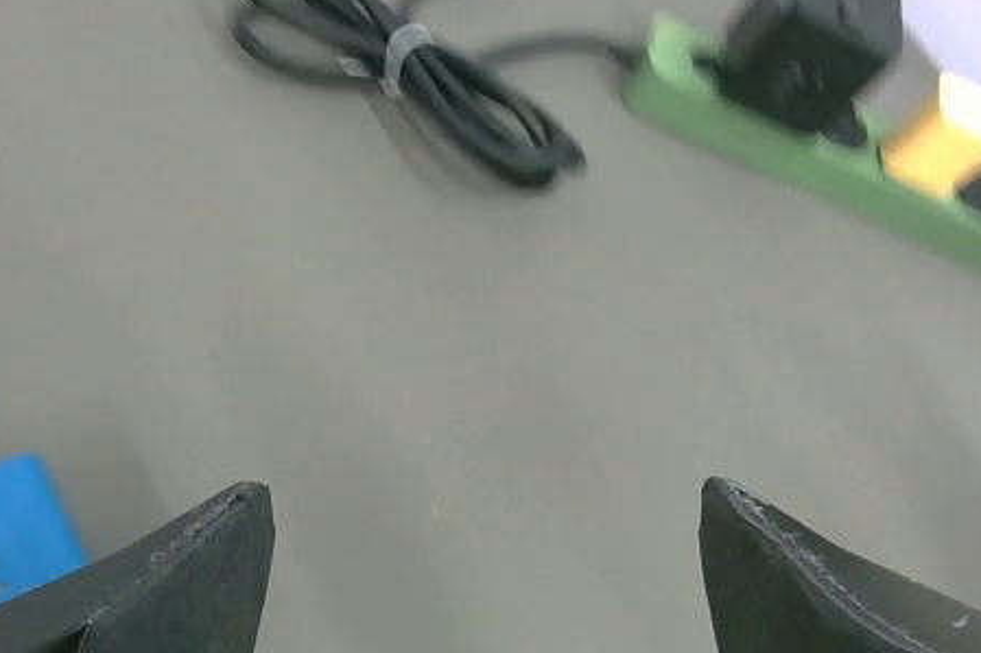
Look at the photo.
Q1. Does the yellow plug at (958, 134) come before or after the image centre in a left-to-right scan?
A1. after

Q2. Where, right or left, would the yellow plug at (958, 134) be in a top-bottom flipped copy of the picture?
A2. right

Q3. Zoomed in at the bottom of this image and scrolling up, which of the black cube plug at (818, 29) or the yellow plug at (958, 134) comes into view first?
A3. the yellow plug

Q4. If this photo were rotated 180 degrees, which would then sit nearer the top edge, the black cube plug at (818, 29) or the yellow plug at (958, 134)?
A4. the yellow plug

